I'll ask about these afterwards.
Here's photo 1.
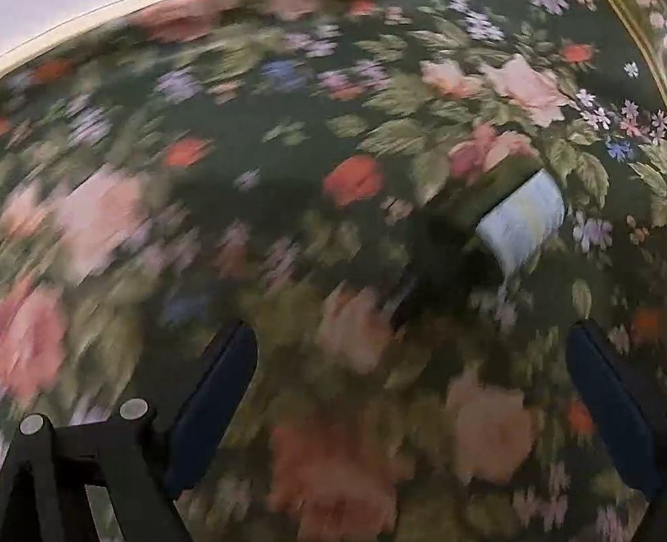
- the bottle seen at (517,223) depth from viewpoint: 13.9cm
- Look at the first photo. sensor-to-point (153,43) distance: 18.0cm
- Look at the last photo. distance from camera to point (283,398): 15.3cm
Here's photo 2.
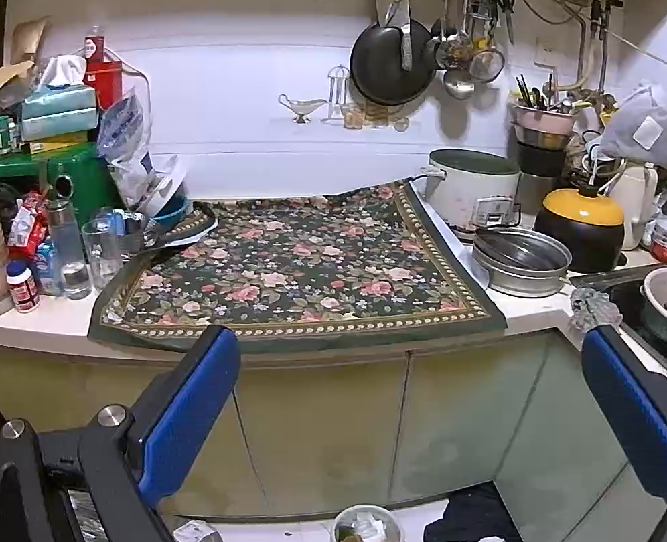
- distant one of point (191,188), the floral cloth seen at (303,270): point (191,188)
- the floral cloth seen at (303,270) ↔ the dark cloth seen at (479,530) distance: 92.6cm
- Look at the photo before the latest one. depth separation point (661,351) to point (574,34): 4.3cm
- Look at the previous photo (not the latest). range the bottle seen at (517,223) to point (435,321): 5.2cm
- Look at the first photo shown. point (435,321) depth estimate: 16.3cm
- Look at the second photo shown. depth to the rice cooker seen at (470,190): 92.4cm
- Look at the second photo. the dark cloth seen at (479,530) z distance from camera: 100.4cm
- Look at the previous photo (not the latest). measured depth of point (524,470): 14.3cm
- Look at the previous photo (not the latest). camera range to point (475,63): 20.9cm
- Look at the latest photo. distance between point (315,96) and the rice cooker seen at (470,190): 47.5cm
